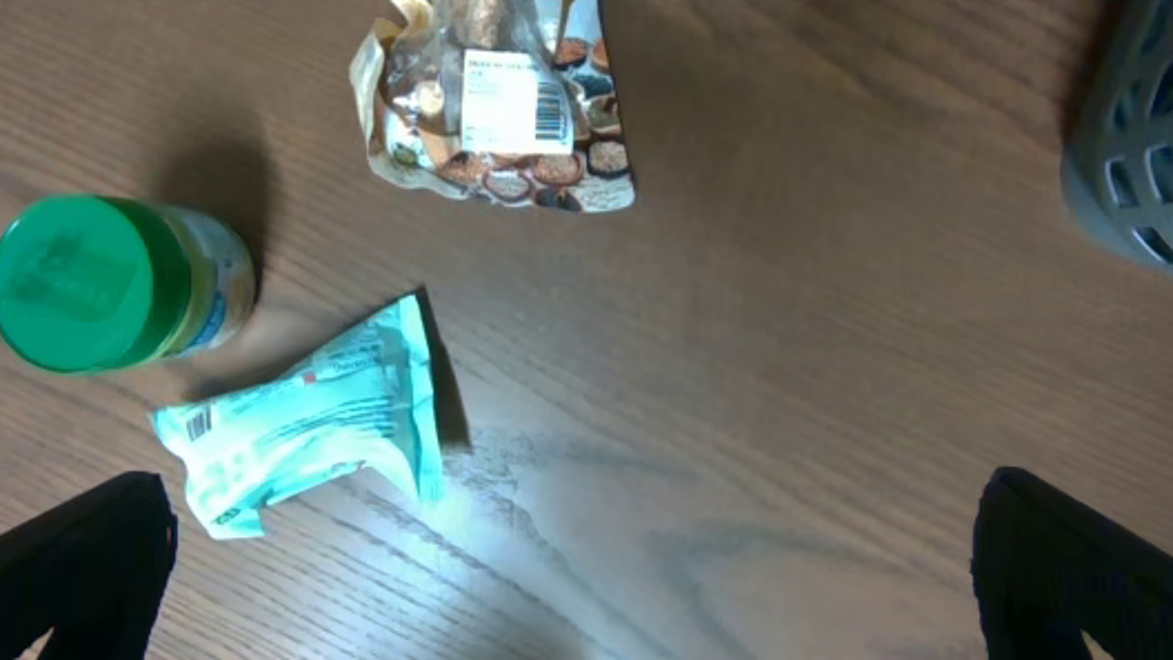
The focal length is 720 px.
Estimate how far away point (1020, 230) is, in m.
0.303
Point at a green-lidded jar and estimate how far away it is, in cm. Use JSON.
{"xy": [121, 290], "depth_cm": 25.5}
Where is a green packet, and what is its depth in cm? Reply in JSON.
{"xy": [338, 416], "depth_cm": 28.7}
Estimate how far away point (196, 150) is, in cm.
34.2
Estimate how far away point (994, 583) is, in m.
0.083
